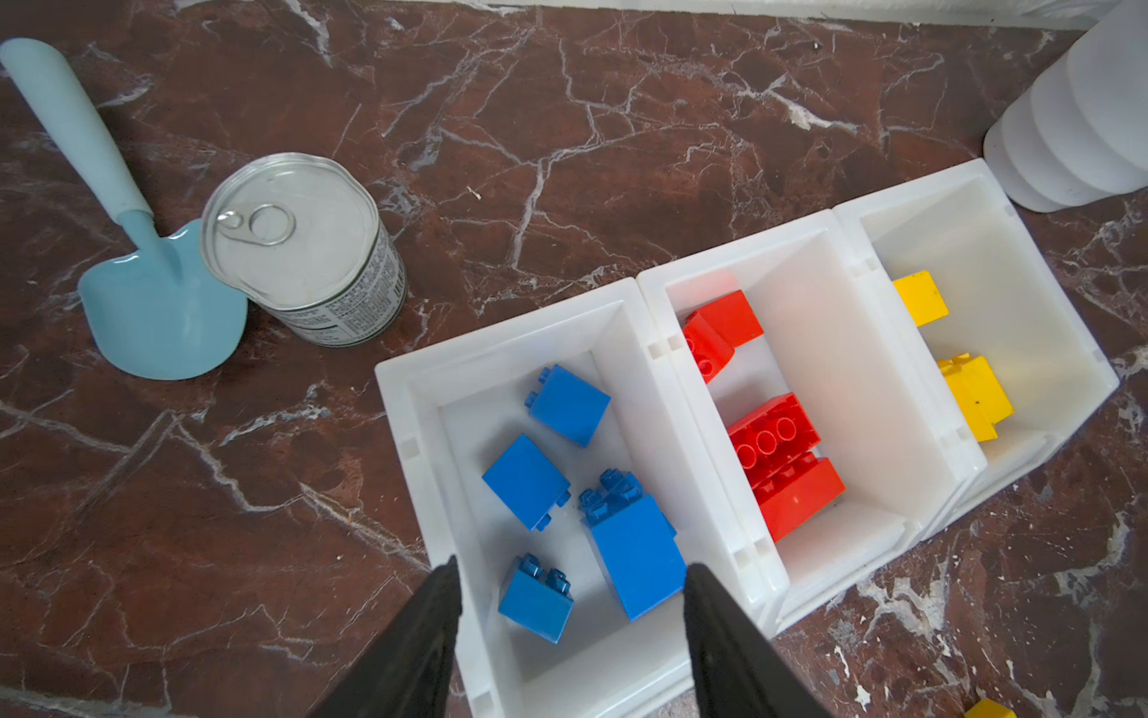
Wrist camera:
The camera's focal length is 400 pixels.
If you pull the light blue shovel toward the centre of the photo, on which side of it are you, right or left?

Right.

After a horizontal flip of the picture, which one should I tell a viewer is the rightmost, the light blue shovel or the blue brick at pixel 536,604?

The light blue shovel.

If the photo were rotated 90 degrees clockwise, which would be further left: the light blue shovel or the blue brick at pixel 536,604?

The blue brick.

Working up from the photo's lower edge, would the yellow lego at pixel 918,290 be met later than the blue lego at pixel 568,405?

Yes.

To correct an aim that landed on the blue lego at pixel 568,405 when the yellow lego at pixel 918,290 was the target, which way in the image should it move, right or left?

Right.

